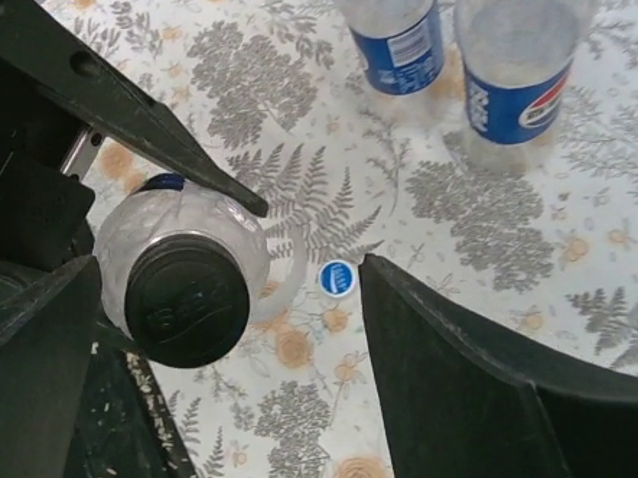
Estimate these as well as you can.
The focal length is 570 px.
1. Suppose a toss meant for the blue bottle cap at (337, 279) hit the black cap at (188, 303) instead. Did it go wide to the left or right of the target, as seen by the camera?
left
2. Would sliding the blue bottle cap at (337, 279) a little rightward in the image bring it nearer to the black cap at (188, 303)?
no
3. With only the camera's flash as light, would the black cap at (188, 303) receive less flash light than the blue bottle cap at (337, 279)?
no
